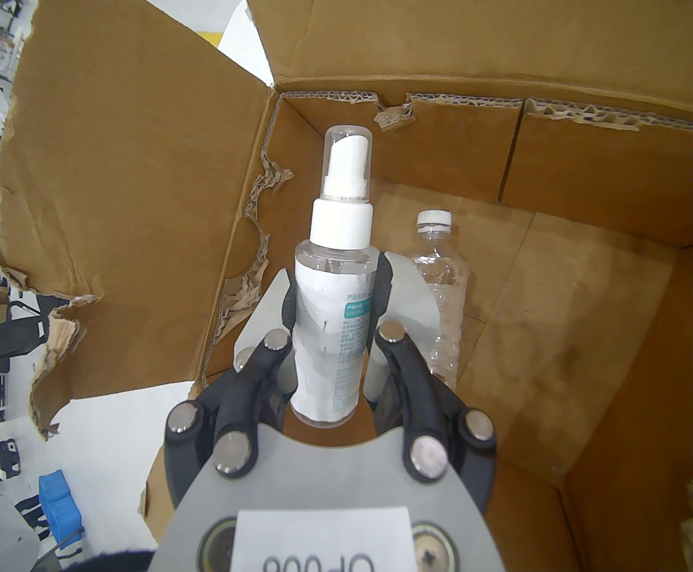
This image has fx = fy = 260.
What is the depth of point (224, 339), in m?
0.212
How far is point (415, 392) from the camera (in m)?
0.068
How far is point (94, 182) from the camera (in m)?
0.124
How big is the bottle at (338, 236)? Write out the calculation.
Real size: about 14.9 cm
Edge pixels: (318, 426), (350, 125)
Apparent size = sqrt((350 - 318)^2 + (426 - 125)^2) = 303 px
